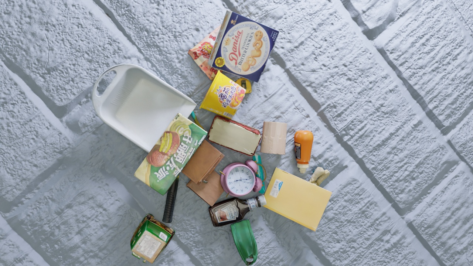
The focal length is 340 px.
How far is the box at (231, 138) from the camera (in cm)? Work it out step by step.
Opposite edges: (210, 126), (258, 144)
True size ~ 17.1 cm
Size in pixels = sqrt((258 - 210)**2 + (144 - 126)**2) = 51 px
Distance = focal length * true size / size in pixels = 340 * 17.1 / 51 = 114.0 cm
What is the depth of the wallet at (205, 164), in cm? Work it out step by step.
Opposite edges: (214, 147), (190, 179)
True size ~ 13.3 cm
Size in pixels = sqrt((214 - 190)**2 + (179 - 147)**2) = 40 px
Distance = focal length * true size / size in pixels = 340 * 13.3 / 40 = 113.0 cm
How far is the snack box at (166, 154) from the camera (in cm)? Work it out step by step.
Opposite edges: (193, 122), (148, 185)
True size ~ 24.3 cm
Size in pixels = sqrt((193 - 148)**2 + (185 - 122)**2) = 77 px
Distance = focal length * true size / size in pixels = 340 * 24.3 / 77 = 107.3 cm
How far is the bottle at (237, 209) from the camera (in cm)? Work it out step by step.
Opposite edges: (210, 217), (265, 200)
True size ~ 19.7 cm
Size in pixels = sqrt((265 - 210)**2 + (217 - 200)**2) = 58 px
Distance = focal length * true size / size in pixels = 340 * 19.7 / 58 = 115.5 cm
